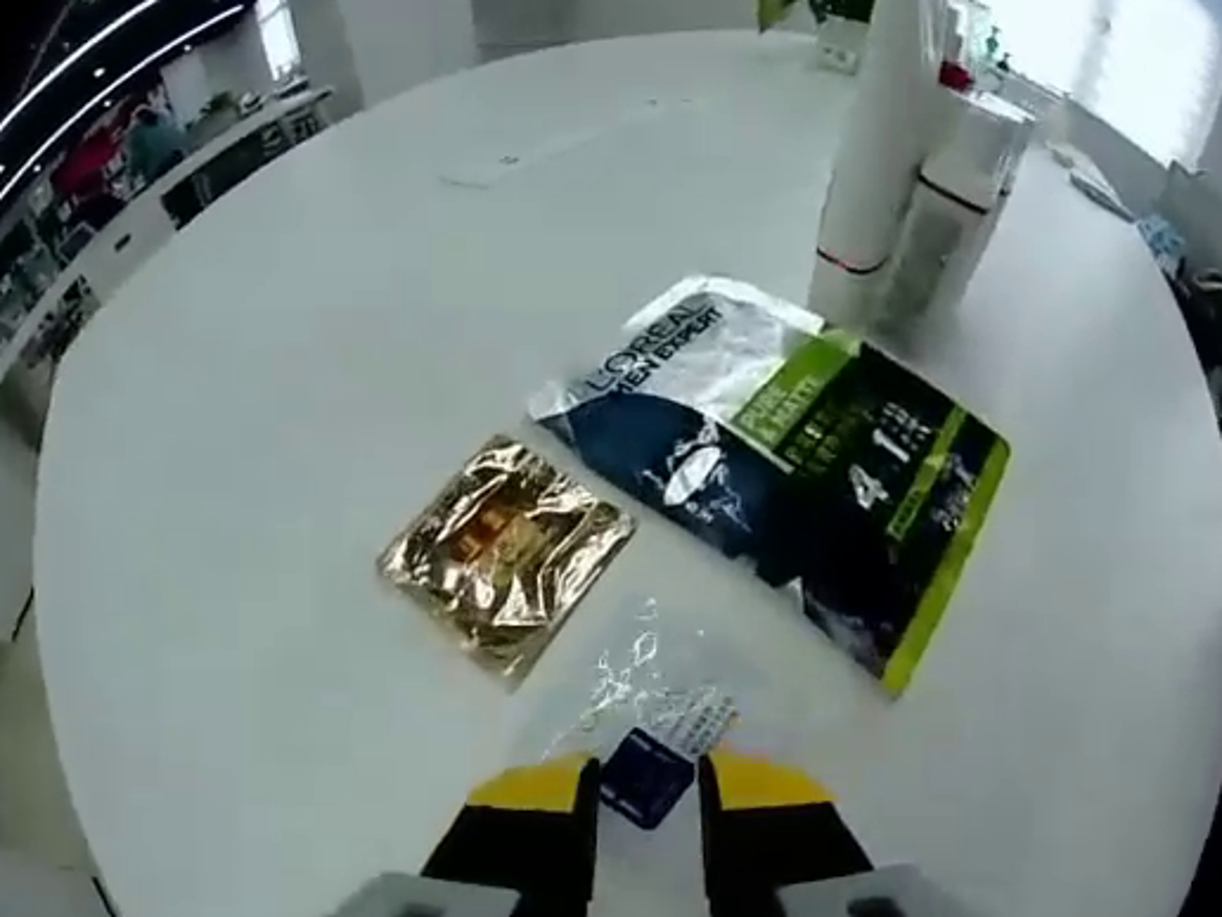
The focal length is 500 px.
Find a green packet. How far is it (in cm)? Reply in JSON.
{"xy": [777, 437], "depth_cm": 16.5}
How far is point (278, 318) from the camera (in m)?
0.222
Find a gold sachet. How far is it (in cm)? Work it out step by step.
Pixel: (515, 539)
Opposite edges: (448, 621), (562, 472)
Size in pixels = sqrt((562 - 448)^2 + (621 - 472)^2) = 188 px
Actual size ≈ 6.1 cm
Depth = focal length * actual size / size in pixels = 500 * 6.1 / 188 = 16.2 cm
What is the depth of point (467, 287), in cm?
21.6
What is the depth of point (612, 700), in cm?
13.3
